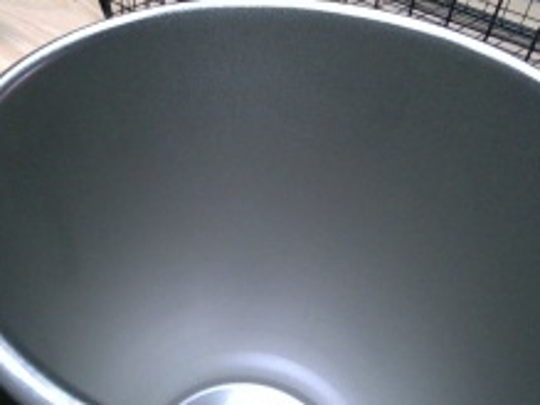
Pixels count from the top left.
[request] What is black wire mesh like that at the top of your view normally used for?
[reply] Holding or enclosing things
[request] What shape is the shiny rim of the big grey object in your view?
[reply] The rim is curved and rounded.
[request] Estimate the distance between the camera and the spot at <309, 228>. (in mm)
[reply] About 120 mm
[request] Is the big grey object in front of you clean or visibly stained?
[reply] It looks clean, with no obvious stains.
[request] Would pixel <496, 280> be more than 200 mm from the camera in this shot?
[reply] No
